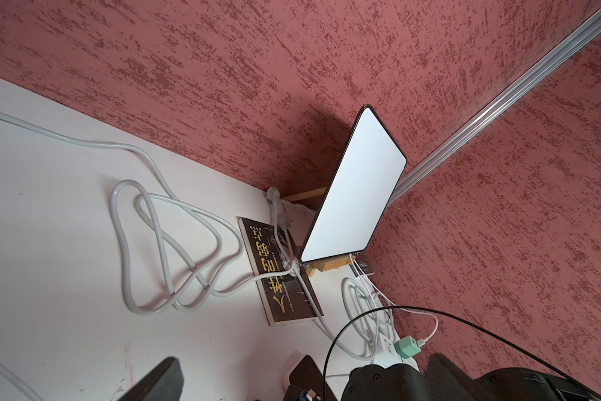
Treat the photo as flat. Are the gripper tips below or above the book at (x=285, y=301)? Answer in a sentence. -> The gripper tips appear below the book at (x=285, y=301) in the photo.
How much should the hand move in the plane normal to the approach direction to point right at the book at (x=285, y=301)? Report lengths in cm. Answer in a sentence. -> You'd move 3.3 centimeters to the left and 23.3 centimeters down.
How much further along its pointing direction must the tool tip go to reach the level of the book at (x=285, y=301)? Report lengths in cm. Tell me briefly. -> 28.4 centimeters ahead.
